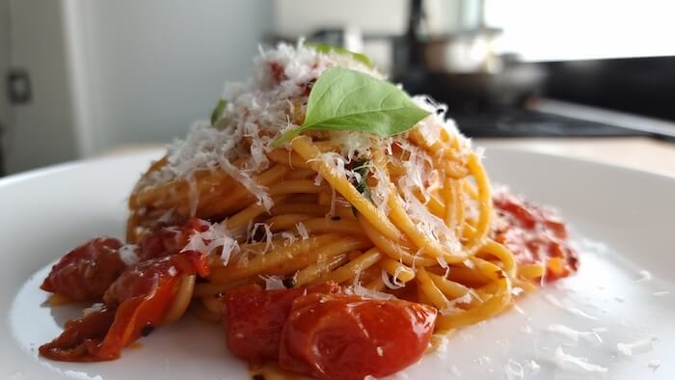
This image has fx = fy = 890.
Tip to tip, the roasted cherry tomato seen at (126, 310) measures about 43 millimetres.
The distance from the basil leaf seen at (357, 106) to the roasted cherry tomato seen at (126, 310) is 77 millimetres.
